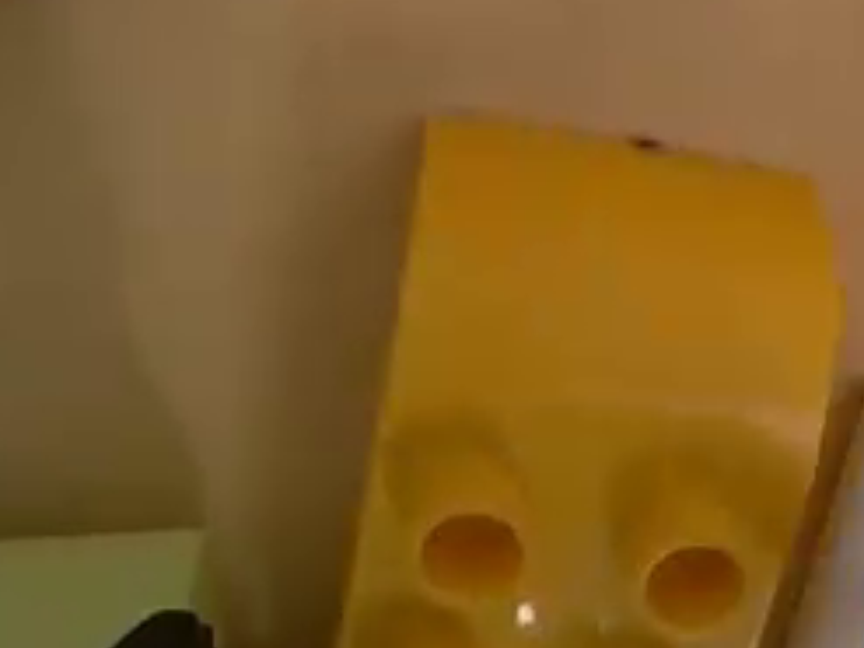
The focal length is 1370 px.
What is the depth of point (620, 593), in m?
0.10
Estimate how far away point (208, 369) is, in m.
0.12
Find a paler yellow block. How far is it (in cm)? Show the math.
Pixel: (617, 338)
Endpoints: (377, 455), (797, 530)
Size in pixels = √((797 - 377)² + (530 - 455)²) = 427 px
Real size ≈ 3.1 cm
Distance = focal length · real size / size in pixels = 1370 · 3.1 / 427 = 9.9 cm
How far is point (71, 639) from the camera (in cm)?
10.4
